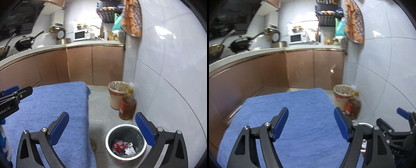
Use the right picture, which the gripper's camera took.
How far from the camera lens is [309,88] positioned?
1334 mm

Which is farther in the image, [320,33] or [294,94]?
[320,33]

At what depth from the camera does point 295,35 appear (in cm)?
141.7

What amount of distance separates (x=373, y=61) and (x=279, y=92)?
1.15m

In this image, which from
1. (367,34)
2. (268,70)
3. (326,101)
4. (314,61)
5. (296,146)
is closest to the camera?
(296,146)

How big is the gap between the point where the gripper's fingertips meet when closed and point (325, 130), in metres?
0.19

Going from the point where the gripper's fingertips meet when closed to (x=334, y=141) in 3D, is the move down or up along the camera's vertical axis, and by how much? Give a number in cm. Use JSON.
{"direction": "down", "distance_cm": 15.3}

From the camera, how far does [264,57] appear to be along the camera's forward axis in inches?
26.62

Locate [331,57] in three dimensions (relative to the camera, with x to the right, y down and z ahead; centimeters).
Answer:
(27.7, -41.2, 105.4)

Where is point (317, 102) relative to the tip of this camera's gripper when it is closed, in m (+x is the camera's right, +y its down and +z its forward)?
(0.033, 0.051, 0.290)

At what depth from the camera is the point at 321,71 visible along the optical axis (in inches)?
46.02

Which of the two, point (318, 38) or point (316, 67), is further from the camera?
point (318, 38)

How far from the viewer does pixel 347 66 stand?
912 mm

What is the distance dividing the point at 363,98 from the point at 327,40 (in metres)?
1.24

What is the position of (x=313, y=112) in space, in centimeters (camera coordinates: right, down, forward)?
(0.9, 12.0, 35.7)

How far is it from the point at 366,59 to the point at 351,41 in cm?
30.2

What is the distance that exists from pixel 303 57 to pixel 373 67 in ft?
3.07

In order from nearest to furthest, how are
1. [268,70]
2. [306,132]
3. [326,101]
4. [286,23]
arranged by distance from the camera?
1. [306,132]
2. [326,101]
3. [268,70]
4. [286,23]

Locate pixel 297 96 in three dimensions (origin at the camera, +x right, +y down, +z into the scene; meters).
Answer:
(-0.090, 0.059, 0.475)

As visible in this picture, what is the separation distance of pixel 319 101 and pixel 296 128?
0.20 m

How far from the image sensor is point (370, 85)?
0.57 m

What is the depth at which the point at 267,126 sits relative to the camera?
6.5cm

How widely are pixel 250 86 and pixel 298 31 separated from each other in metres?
1.50

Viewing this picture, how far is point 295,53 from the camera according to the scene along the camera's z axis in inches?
43.40

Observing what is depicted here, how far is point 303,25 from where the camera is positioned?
4.478ft

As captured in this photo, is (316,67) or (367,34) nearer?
(367,34)

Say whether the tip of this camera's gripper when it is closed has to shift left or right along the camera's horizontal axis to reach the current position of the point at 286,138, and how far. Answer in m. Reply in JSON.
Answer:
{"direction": "left", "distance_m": 0.090}
